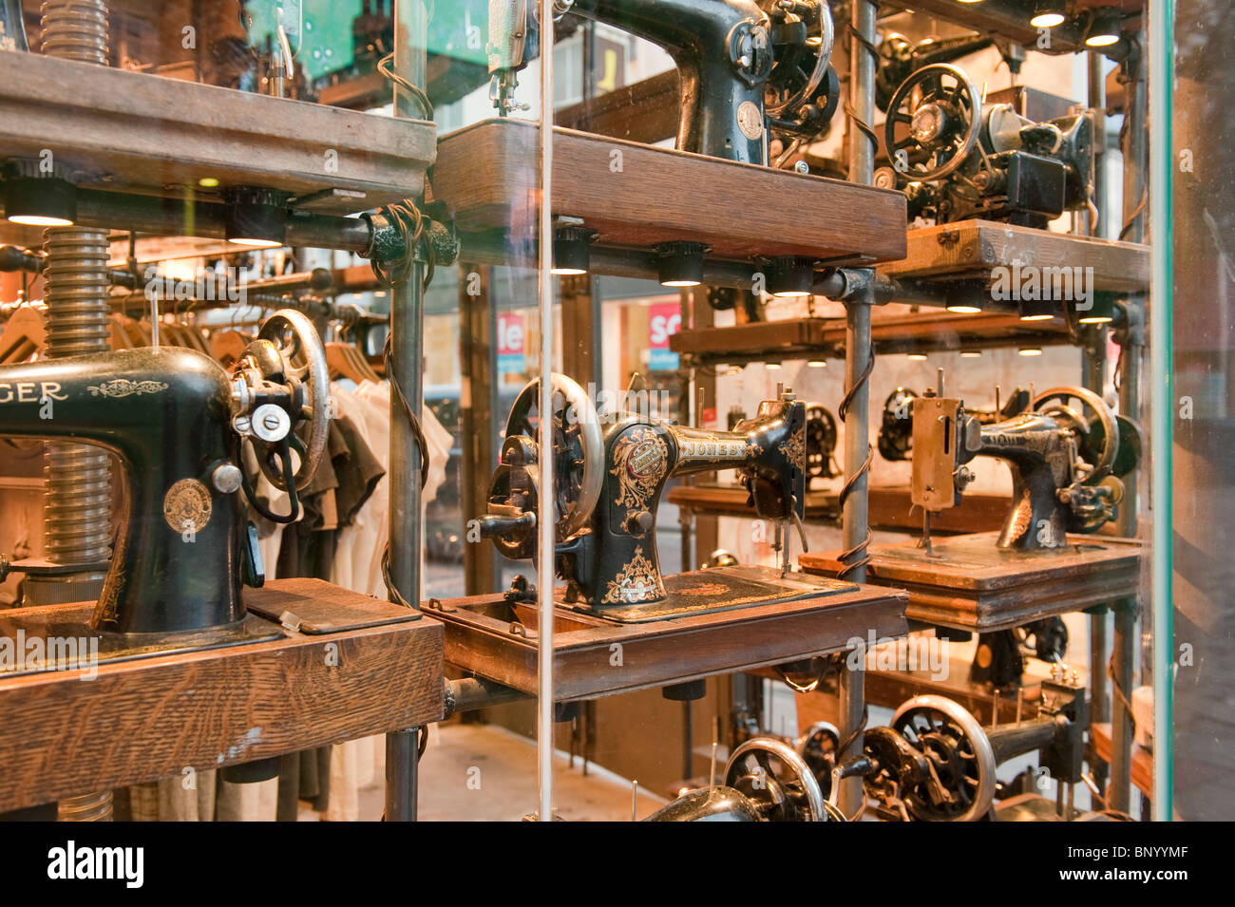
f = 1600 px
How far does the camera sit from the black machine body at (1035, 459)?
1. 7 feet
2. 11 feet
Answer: 1
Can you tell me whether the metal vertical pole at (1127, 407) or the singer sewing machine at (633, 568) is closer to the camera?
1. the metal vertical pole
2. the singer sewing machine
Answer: 2
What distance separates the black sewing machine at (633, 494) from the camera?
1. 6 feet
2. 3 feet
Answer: 1
